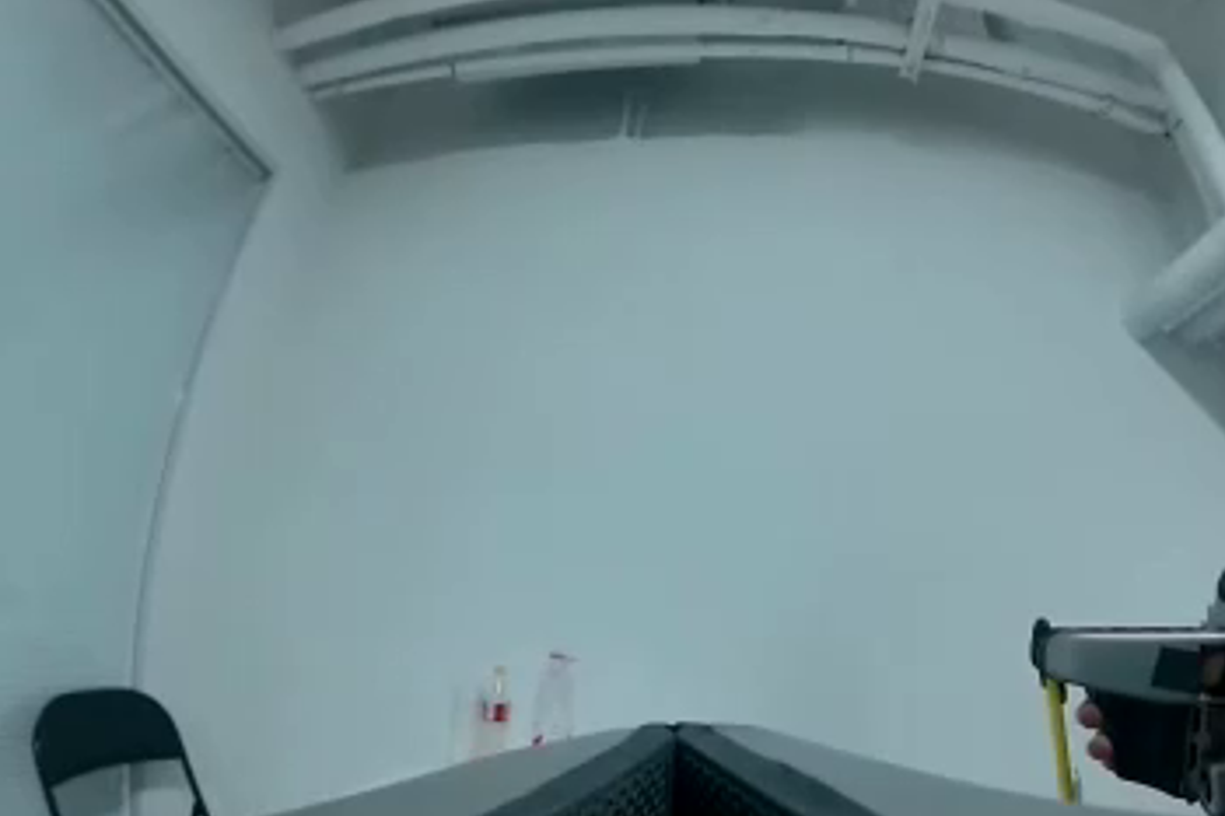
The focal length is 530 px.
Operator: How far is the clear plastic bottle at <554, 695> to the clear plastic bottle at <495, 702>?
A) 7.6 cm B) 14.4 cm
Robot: B)
